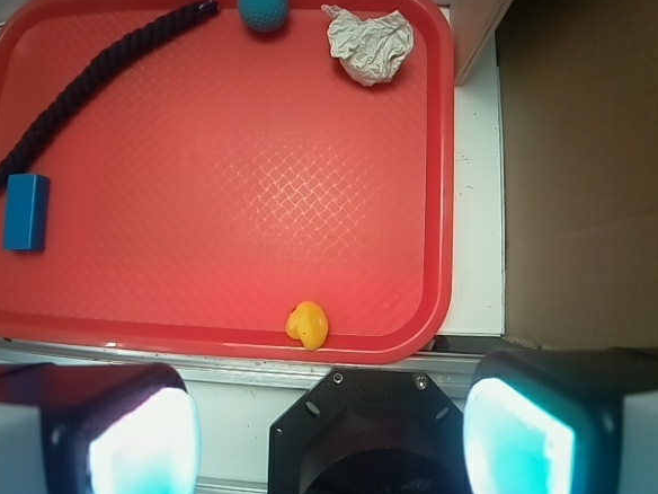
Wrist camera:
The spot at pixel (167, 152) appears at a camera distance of 30.3 cm.
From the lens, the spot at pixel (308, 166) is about 31.0 cm away.
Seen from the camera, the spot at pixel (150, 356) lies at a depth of 28.5 cm.
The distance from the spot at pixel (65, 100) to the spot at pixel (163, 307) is 19.9 cm.
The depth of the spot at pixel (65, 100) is 30.1 cm.
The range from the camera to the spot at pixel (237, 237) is 30.0 cm.
